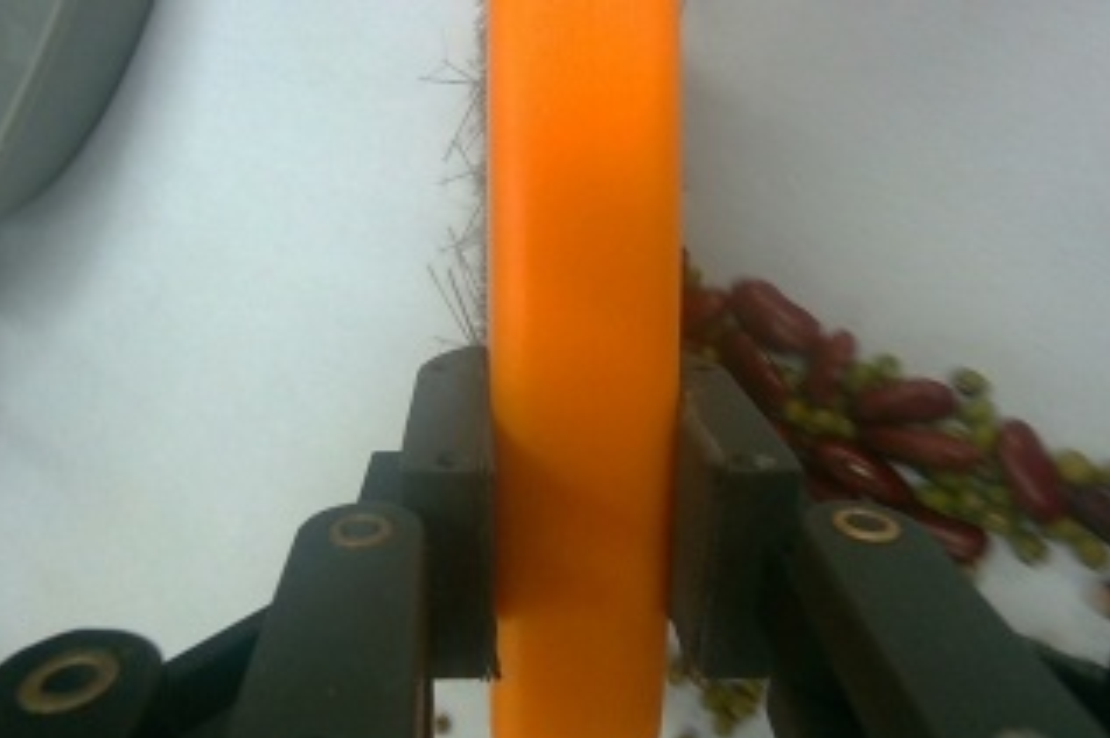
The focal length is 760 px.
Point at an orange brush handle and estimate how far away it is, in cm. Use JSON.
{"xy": [579, 54], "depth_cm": 7.1}
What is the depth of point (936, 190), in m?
0.11
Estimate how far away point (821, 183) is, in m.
0.12
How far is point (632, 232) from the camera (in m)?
0.07
